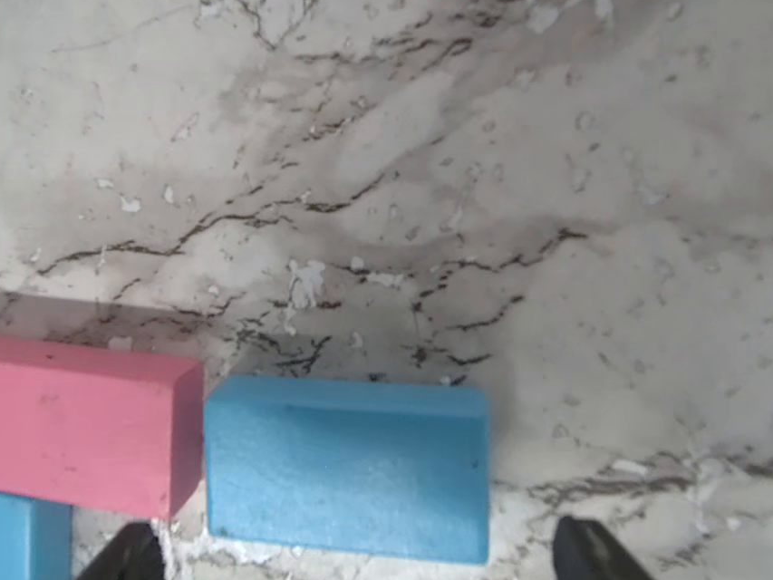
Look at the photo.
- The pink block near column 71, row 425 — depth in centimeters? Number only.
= 13.1
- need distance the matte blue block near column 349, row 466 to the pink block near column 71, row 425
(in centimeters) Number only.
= 6.2
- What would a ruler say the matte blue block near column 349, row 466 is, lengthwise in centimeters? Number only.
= 5.4
